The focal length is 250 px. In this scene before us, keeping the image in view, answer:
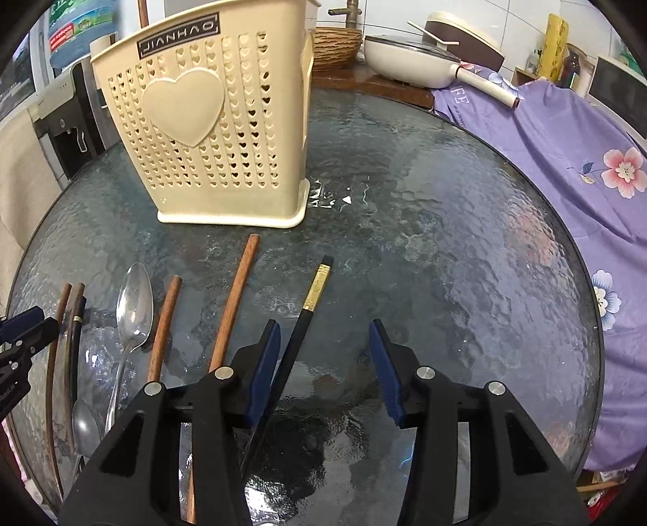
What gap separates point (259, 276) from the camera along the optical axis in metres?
0.159

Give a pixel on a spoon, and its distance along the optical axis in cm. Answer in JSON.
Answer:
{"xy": [133, 306], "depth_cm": 11.7}

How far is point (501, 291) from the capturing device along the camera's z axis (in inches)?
6.23

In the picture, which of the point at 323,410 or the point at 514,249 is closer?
the point at 323,410

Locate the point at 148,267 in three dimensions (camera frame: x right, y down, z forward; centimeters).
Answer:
(-13.5, 0.5, 15.8)

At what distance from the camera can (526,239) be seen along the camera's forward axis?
196mm

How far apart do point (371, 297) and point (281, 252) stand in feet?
0.225

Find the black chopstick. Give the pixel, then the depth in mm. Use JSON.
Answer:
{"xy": [301, 324], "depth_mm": 141}

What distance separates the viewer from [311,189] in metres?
0.214

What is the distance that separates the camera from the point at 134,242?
17.3 centimetres

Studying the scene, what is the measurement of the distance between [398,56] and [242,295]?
0.652 metres

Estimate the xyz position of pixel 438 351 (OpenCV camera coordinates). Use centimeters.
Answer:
(6.9, 5.5, 13.2)

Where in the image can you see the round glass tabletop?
(465, 251)

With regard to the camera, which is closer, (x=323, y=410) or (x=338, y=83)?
(x=323, y=410)

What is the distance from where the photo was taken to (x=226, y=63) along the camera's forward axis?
0.284 ft

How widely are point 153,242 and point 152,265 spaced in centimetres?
2.6

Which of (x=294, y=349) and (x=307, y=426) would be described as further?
(x=294, y=349)

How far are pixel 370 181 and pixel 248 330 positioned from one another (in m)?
0.172

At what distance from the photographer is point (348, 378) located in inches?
4.84

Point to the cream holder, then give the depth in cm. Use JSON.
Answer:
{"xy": [210, 121], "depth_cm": 11.4}

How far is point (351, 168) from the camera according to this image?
0.239 metres
